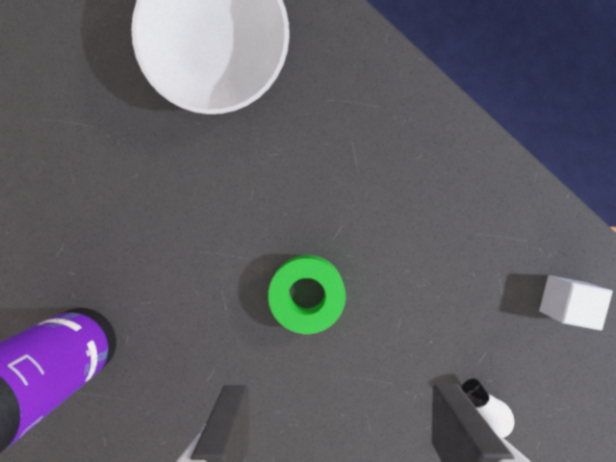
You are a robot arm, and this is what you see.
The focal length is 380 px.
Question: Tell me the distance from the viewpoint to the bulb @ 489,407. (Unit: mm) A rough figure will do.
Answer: ~316 millimeters.

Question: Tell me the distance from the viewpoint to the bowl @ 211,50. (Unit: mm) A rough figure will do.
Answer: ~311 millimeters.

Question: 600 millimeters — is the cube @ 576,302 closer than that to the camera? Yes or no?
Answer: Yes.

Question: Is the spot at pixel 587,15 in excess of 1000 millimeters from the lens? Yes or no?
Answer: No.

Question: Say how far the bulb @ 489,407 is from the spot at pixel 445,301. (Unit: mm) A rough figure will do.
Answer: ~92 millimeters.

